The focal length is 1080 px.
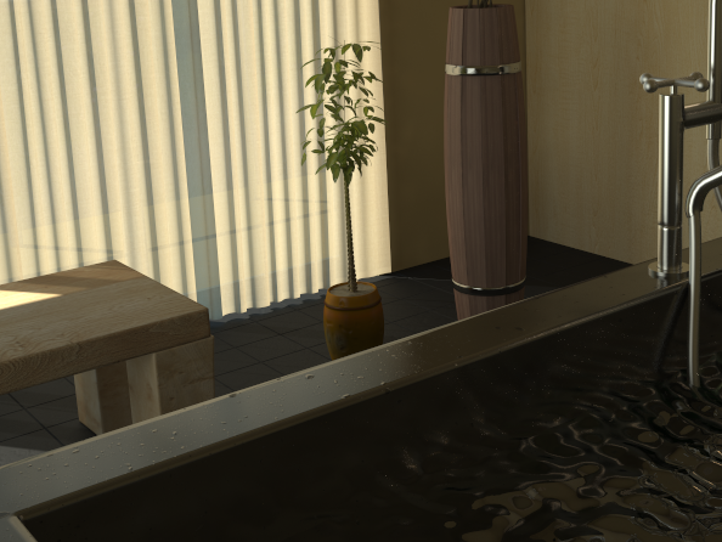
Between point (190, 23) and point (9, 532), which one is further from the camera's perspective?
point (190, 23)

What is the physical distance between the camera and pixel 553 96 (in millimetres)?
3953

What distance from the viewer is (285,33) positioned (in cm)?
336

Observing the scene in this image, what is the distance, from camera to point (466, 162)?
3011 mm

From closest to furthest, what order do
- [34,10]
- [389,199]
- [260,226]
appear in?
[34,10] → [260,226] → [389,199]

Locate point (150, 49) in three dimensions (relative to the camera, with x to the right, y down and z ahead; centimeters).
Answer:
(-61, -64, 312)

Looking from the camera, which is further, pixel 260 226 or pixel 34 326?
pixel 260 226

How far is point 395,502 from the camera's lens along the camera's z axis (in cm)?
108

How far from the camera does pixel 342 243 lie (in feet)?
12.1

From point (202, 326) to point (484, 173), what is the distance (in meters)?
1.00

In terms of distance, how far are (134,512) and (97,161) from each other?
2.34 metres

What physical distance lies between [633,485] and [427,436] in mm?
210

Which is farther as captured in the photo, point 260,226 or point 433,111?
point 433,111

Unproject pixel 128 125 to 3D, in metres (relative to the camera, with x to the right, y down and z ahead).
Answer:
(-0.67, -0.42, 3.15)

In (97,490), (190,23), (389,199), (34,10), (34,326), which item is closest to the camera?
(97,490)

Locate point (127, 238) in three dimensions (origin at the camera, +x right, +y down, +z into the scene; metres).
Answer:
(-0.69, -0.10, 3.24)

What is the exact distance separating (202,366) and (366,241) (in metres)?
1.42

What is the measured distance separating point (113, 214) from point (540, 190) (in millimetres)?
1705

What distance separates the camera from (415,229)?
3.90 m

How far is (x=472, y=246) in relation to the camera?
308 centimetres

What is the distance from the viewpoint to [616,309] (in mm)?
1232

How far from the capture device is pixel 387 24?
11.9ft

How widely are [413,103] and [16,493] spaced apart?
9.88 ft
